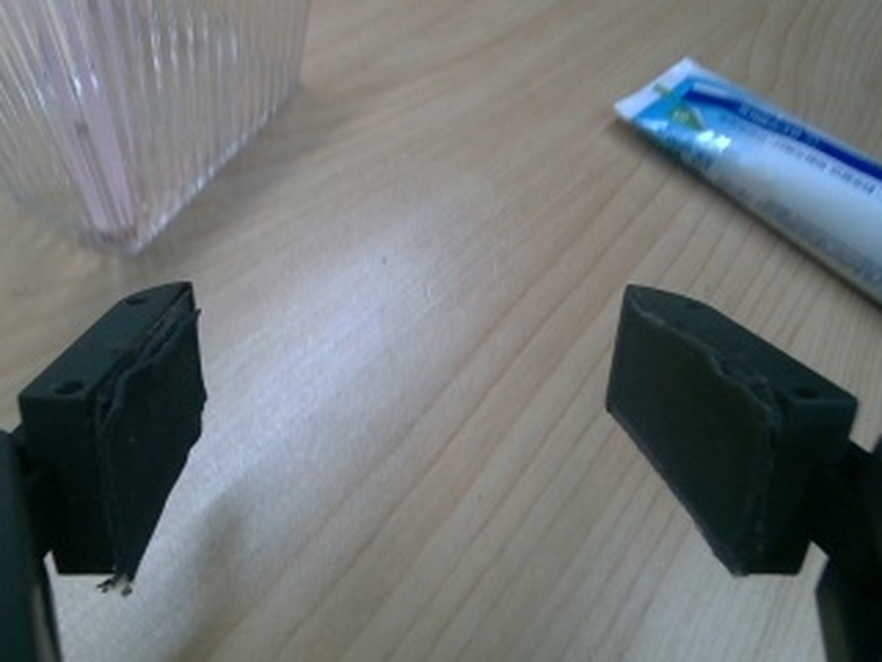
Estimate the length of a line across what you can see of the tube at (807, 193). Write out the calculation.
True span ≈ 3.6 cm
Edges: (781, 232), (843, 144)
Span in pixels = sqrt((843 - 781)^2 + (232 - 144)^2) = 108 px
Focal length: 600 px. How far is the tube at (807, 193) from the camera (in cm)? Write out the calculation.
Depth = focal length * true span / span in pixels = 600 * 3.6 / 108 = 20.0 cm
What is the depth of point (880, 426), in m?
0.187
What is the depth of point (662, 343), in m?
0.090
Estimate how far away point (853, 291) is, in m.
0.213
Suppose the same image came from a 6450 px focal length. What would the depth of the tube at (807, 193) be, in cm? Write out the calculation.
Depth = focal length * true span / span in pixels = 6450 * 3.6 / 108 = 215.0 cm
